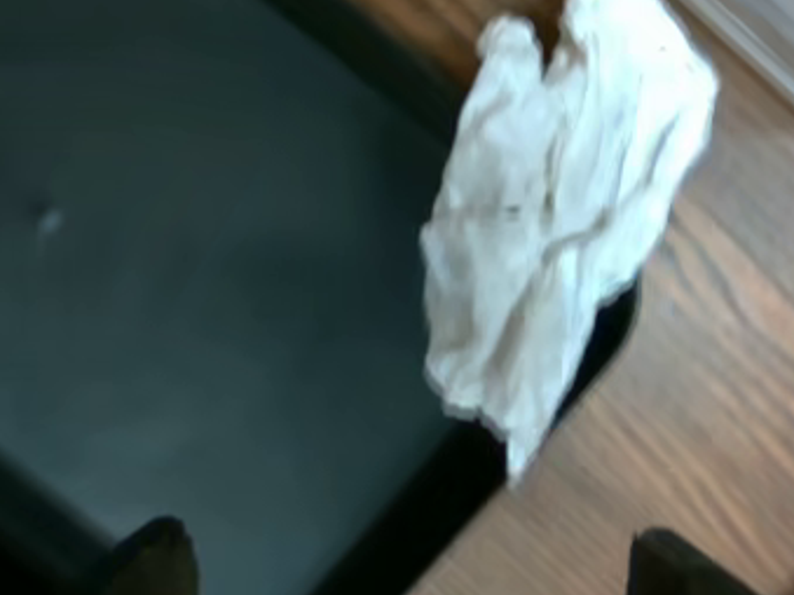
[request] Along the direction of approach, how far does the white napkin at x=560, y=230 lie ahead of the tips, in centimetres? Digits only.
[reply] 7.9
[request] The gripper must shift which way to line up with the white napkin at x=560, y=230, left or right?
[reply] right
